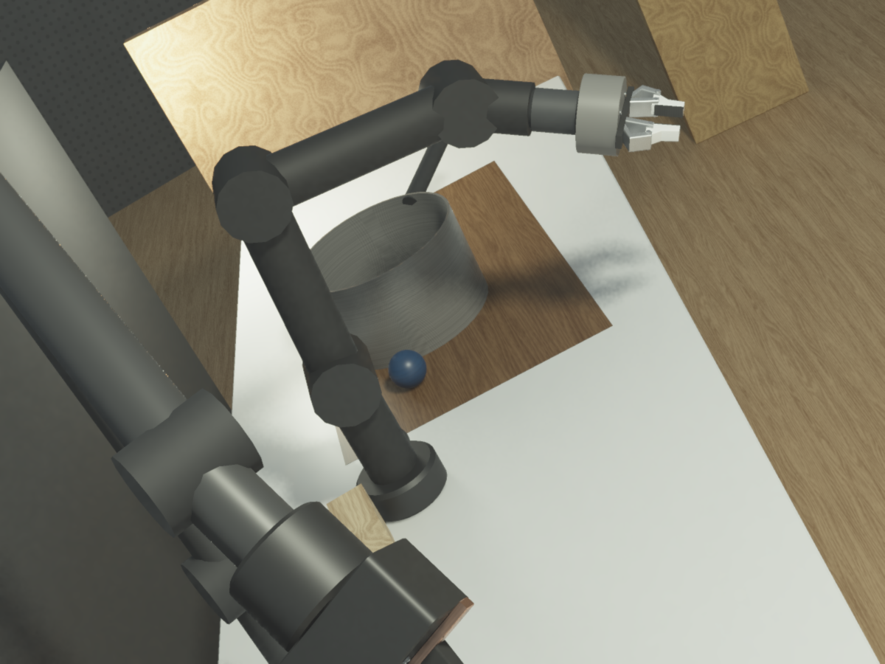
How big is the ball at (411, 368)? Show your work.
Actual size ~ 4.2 cm
Edges: (388, 368), (426, 368)
Size in the image = 426 - 388 = 38 px
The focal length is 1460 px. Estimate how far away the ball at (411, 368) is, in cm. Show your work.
Depth = focal length * actual size / size in the image = 1460 * 4.2 / 38 = 161.4 cm
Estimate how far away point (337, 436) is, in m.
1.612
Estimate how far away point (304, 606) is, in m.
0.784
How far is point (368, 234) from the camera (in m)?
1.806
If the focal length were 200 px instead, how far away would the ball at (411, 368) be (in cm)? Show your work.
Depth = focal length * actual size / size in the image = 200 * 4.2 / 38 = 22.1 cm
